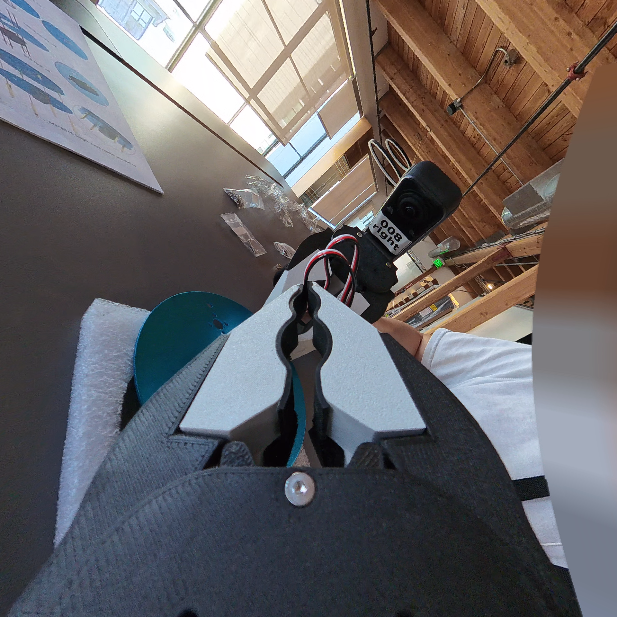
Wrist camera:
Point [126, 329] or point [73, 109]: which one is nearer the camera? Point [126, 329]
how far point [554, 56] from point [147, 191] 3.345m
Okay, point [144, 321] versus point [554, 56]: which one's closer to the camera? Point [144, 321]
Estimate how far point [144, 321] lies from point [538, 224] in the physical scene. 4.988m
